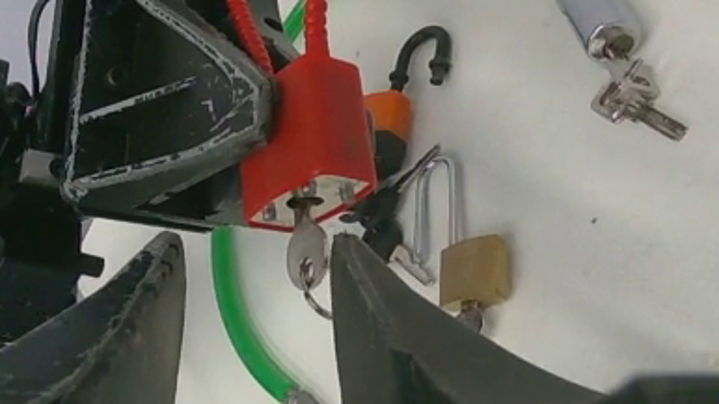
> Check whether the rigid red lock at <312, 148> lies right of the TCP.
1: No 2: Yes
2
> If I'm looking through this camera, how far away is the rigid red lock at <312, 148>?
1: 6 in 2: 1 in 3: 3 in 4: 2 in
1
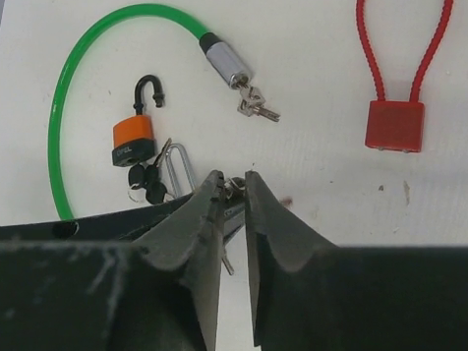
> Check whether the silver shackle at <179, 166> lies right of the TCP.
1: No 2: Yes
1
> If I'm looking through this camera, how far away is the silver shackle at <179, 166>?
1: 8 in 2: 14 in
2
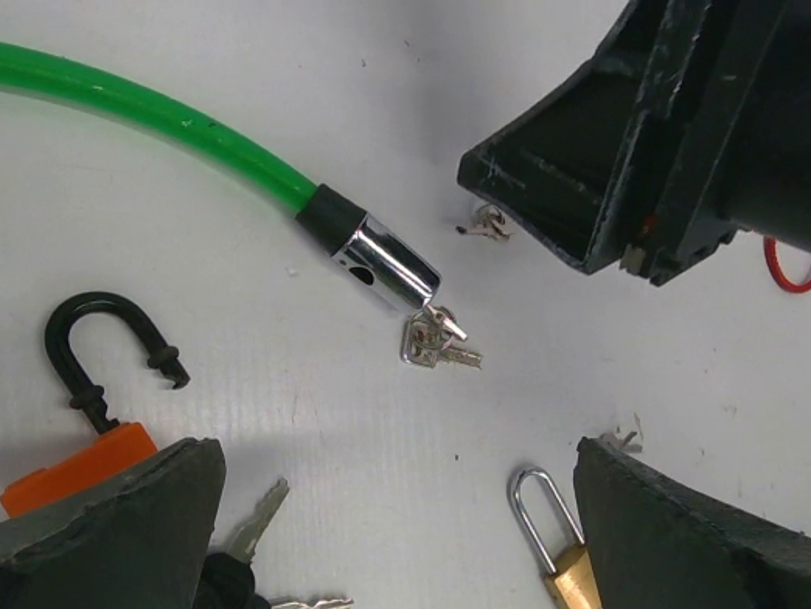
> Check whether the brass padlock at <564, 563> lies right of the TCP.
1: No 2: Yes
2
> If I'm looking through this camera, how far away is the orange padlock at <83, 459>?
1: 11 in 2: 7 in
2
